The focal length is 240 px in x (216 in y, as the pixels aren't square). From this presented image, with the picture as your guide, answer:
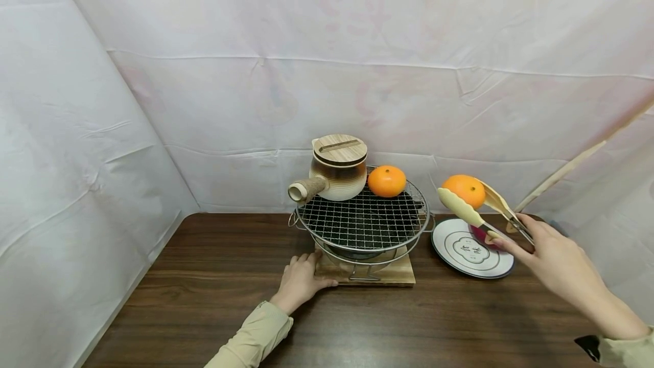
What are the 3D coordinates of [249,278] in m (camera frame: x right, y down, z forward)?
(-0.179, 0.236, 0.532)

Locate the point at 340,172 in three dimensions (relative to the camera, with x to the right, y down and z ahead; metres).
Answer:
(0.022, -0.024, 0.451)

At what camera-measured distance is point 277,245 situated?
23.71 inches

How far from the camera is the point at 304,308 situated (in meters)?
0.476

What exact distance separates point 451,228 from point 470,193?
0.246 metres

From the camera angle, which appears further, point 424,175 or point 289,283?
point 424,175

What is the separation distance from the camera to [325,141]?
44.6cm

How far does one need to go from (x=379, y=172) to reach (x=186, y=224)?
0.563 m

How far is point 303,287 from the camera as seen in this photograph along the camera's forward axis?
16.45 inches

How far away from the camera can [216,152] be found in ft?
1.724

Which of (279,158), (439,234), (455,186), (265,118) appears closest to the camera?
(455,186)

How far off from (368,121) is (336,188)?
0.545 feet

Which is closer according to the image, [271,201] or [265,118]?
[265,118]

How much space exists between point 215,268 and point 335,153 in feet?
1.362

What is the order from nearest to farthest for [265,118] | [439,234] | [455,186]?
[455,186]
[265,118]
[439,234]

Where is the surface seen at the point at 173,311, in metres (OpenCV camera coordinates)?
(-0.315, 0.286, 0.480)

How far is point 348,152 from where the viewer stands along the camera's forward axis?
0.420 meters

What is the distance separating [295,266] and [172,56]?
0.457 m

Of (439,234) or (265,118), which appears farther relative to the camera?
(439,234)

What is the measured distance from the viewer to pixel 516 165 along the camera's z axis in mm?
528

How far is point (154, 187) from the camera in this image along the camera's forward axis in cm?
53.7

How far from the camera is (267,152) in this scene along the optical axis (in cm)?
52.8

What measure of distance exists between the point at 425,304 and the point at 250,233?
44.9cm
